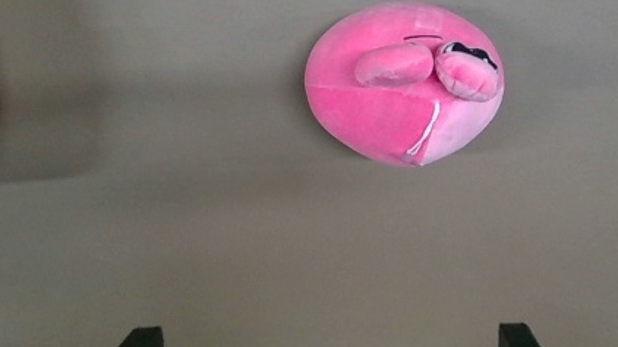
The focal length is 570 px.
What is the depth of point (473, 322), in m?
0.69
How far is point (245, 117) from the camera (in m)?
0.62
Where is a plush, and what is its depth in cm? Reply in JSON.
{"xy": [403, 76], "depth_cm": 42.7}
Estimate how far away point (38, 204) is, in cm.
64.1
